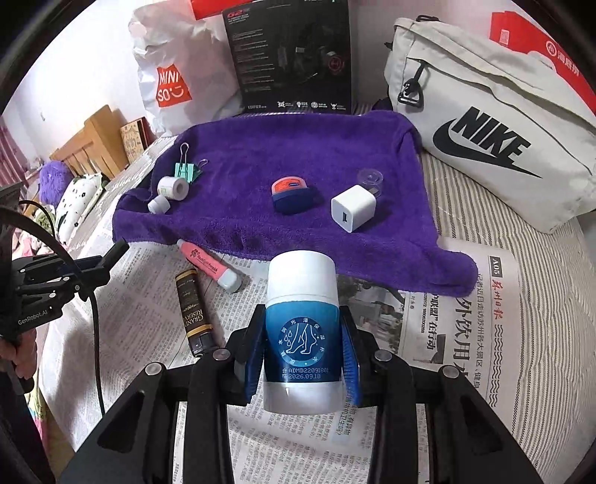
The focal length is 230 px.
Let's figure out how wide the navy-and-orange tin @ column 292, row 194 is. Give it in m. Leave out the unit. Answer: 0.039
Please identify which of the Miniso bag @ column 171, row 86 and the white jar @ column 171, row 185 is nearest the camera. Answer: white jar
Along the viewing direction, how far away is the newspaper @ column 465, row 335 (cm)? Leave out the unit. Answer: 13.3
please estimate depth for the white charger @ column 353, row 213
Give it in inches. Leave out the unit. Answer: 6.9
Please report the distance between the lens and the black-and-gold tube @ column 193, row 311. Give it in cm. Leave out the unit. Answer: 16.2
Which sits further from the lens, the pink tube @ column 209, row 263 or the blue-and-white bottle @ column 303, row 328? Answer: pink tube
